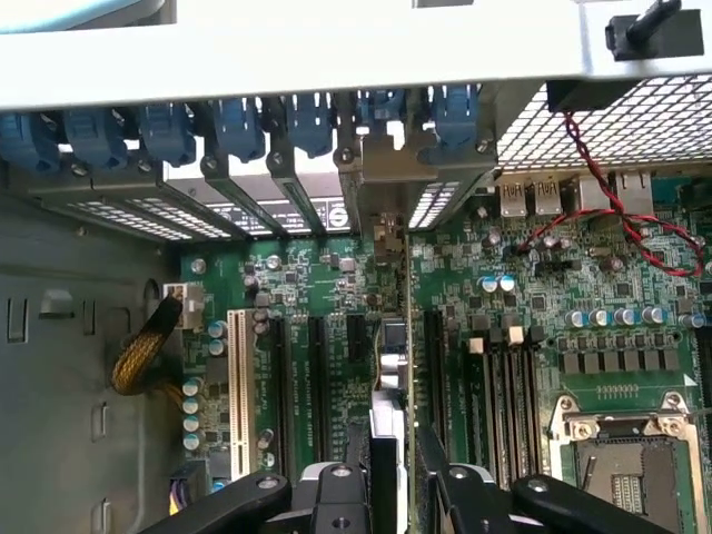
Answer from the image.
Is the spot at <513, 362> nearer than 50 centimetres to the camera or not? (yes/no)
yes

What's the distance between the spot at <676, 302> and the spot at <128, 263>, in centimetres?
28.0

Give the depth of the spot at <198, 443> relative to the camera. I need it in centimetres.
22.6

How far does the camera sit from the spot at <545, 265>, in centimetres?
23.0

How far is the spot at <676, 302> from me, looking through this camera, in centimetres?
23.2

